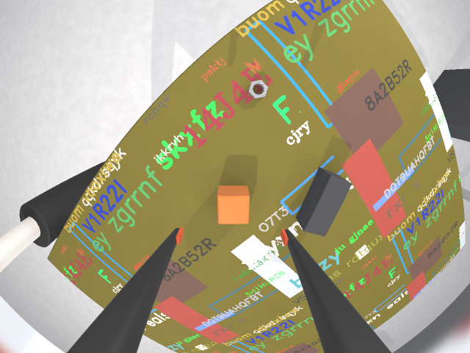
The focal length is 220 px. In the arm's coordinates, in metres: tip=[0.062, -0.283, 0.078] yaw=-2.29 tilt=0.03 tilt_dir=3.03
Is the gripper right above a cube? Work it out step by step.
Cube: pixel (233, 204)
Where the gripper would land: (230, 181)
Offset right in the image ~ 0.002 m
Offset up in the image ~ -0.014 m
Image right, in the arm's axes = (cos(yaw), sin(yaw)) = (cos(-2.29), sin(-2.29)) = (-0.659, -0.752)
Image up, in the arm's axes = (-sin(yaw), cos(yaw)) = (0.752, -0.659)
Move = offset right * image right + offset up * image up = 0.002 * (-0.659, -0.752) + (-0.014) * (0.752, -0.659) = (-0.012, 0.008) m
Goal = tip + move = (0.062, -0.283) + (-0.012, 0.008) = (0.050, -0.275) m
Distance to move = sqrt((-0.012)**2 + 0.008**2) = 0.014 m
Lined up (within 0.02 m)? 0.014 < 0.02, so yes
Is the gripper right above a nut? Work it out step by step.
Nut: pixel (261, 84)
Where the gripper would land: (230, 181)
Offset right in the image ~ 0.033 m
Offset up in the image ~ 0.118 m
Image right, in the arm's axes = (cos(yaw), sin(yaw)) = (cos(-2.29), sin(-2.29)) = (-0.659, -0.752)
Image up, in the arm's axes = (-sin(yaw), cos(yaw)) = (0.752, -0.659)
Move = offset right * image right + offset up * image up = 0.033 * (-0.659, -0.752) + 0.118 * (0.752, -0.659) = (0.067, -0.103) m
Goal = tip + move = (0.062, -0.283) + (0.067, -0.103) = (0.129, -0.386) m
Distance to move = sqrt(0.067**2 + (-0.103)**2) = 0.123 m
Lined up (within 0.02 m)? 0.123 >= 0.02, so no
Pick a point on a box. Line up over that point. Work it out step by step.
Box: pixel (322, 202)
Where the gripper would land: (230, 181)
Offset right in the image ~ 0.107 m
Offset up in the image ~ -0.011 m
Image right, in the arm's axes = (cos(yaw), sin(yaw)) = (cos(-2.29), sin(-2.29)) = (-0.659, -0.752)
Image up, in the arm's axes = (-sin(yaw), cos(yaw)) = (0.752, -0.659)
Move = offset right * image right + offset up * image up = 0.107 * (-0.659, -0.752) + (-0.011) * (0.752, -0.659) = (-0.079, -0.073) m
Goal = tip + move = (0.062, -0.283) + (-0.079, -0.073) = (-0.017, -0.356) m
Distance to move = sqrt((-0.079)**2 + (-0.073)**2) = 0.108 m
Lined up before the move (within 0.02 m)? 0.108 >= 0.02, so no
